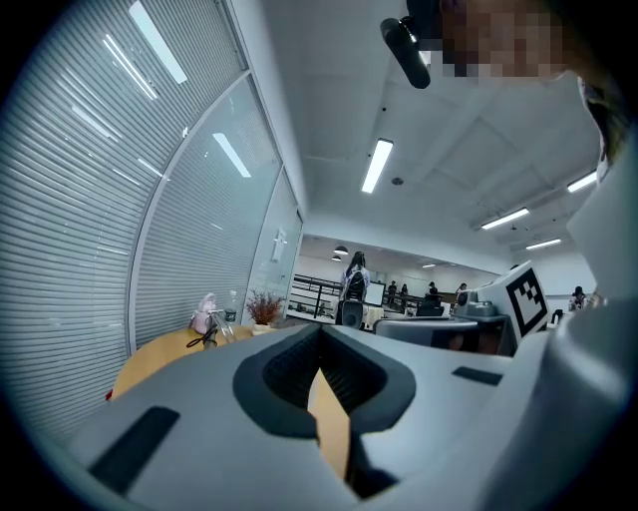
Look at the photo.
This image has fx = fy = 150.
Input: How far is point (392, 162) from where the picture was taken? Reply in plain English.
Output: Point (392, 162) sits about 8.6 feet away.
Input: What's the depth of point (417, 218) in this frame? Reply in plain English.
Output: Estimated at 12.3 feet.
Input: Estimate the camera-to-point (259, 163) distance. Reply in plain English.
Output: That's 3.8 feet.
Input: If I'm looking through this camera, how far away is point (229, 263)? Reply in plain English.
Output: About 3.5 feet.
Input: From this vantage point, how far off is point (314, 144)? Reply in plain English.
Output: The depth is 8.3 feet.
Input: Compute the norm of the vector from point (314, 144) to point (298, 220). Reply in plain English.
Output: roughly 5.1 feet
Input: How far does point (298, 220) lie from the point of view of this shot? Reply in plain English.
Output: I'd say 10.1 feet.
